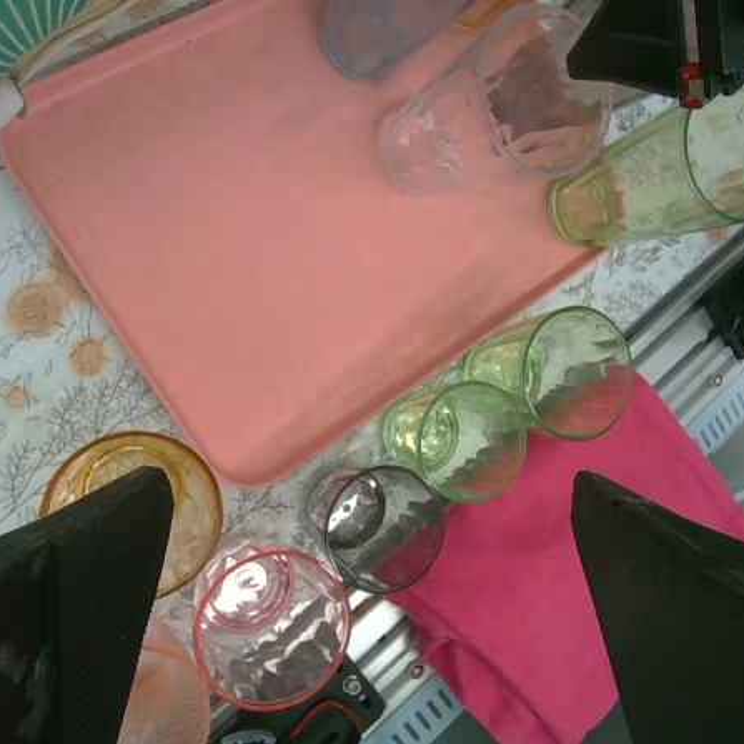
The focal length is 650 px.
As the picture shows it, must the magenta cloth seen at column 500, row 611 be moved right or left so that it lines up with the unmoving gripper?
A. right
B. left
B.
Which way do you shift the gripper sideways to widen the gap between it and the tray seen at column 197, row 165?
A. left
B. right
B.
Within the camera frame, is the tray seen at column 197, row 165 situated up or down from the magenta cloth seen at column 500, row 611?
A. down
B. up
B.
